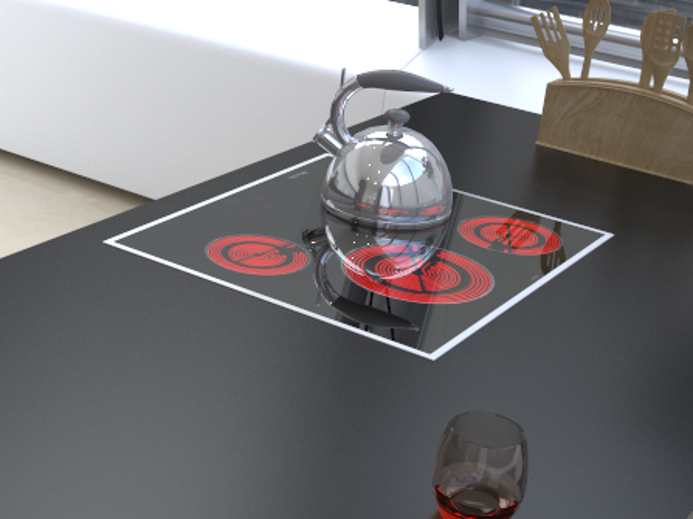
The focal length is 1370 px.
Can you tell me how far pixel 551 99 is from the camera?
2735mm

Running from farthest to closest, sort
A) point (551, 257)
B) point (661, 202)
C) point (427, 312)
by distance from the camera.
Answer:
1. point (661, 202)
2. point (551, 257)
3. point (427, 312)

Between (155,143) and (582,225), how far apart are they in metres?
2.40

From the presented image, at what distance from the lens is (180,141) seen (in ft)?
14.5

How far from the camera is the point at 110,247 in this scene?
2.03 metres

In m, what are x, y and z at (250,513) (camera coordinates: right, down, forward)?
(-0.10, 0.26, 1.41)

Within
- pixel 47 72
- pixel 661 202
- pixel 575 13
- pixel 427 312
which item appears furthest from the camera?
pixel 47 72

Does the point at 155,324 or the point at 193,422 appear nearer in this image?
the point at 193,422

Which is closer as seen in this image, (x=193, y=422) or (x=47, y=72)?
(x=193, y=422)

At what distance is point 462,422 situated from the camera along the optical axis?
1.45 metres

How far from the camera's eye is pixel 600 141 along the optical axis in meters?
2.70

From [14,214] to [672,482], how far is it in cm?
324

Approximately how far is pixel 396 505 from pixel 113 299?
58 centimetres

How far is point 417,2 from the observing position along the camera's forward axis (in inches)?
174

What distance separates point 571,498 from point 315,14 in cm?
303

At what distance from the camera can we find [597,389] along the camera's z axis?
1.77 m

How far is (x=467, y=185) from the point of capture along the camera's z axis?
248 cm

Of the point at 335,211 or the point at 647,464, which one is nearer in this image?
the point at 647,464

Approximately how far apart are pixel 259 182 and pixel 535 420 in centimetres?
86

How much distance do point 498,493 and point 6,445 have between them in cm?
53

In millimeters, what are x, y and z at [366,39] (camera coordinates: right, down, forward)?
(59, -669, 4197)

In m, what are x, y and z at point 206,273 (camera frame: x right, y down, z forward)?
(-0.20, 0.02, 1.97)

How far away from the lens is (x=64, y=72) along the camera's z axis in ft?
15.1
